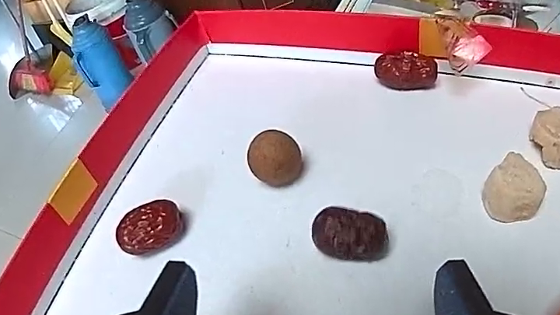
(1) With a barrier placed midway between the small round brown fruit @ [277, 162] and the red date @ [147, 229], which side of it in the image, left or right, would the arm reach to grab the red date @ [147, 229]?
(1) left
(2) right
Solution: (1)
(2) Putting the red date @ [147, 229] into the spot the dark wrinkled date @ [341, 232] currently occupies means moving it which way in the image, left or right?
(1) right
(2) left
Solution: (1)
